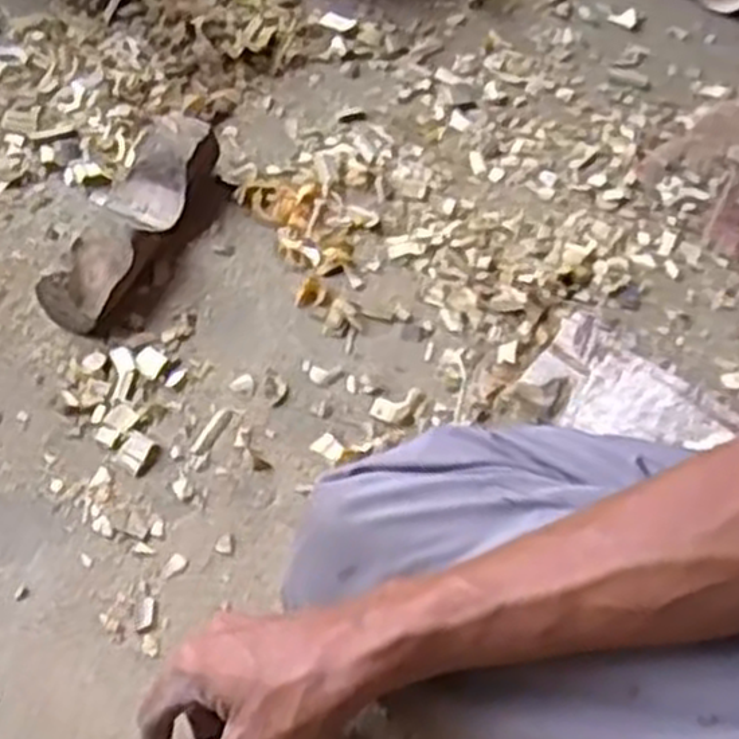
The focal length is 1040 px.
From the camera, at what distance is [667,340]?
2.235ft

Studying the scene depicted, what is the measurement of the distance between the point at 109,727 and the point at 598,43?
1.982 feet

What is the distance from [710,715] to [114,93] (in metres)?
0.542

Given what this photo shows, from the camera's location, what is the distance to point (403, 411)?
62.9 cm

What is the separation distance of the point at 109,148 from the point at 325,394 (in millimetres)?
241

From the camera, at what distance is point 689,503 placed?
40.8 cm

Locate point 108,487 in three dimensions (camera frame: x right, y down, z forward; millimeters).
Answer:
(-149, 66, 581)

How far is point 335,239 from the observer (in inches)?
27.09

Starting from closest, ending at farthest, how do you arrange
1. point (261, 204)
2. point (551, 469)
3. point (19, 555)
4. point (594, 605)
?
point (594, 605) → point (551, 469) → point (19, 555) → point (261, 204)

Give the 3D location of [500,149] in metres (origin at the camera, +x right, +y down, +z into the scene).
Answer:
(0.092, -0.159, 0.747)

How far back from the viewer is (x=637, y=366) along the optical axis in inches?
24.36

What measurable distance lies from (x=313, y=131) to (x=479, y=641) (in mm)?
427

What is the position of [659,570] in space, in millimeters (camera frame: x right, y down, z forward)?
(106, 73, 408)

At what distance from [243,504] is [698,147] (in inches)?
16.26

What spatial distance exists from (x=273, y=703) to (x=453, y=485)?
0.129 m

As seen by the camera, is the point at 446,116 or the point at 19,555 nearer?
the point at 19,555

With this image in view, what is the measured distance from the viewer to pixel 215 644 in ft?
1.524

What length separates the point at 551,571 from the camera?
0.423 meters

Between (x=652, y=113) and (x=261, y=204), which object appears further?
(x=652, y=113)

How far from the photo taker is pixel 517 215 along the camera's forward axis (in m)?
0.720

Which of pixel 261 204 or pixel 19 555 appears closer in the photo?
pixel 19 555

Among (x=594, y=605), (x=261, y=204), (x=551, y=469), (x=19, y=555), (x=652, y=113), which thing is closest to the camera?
(x=594, y=605)

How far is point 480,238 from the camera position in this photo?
70.5 centimetres
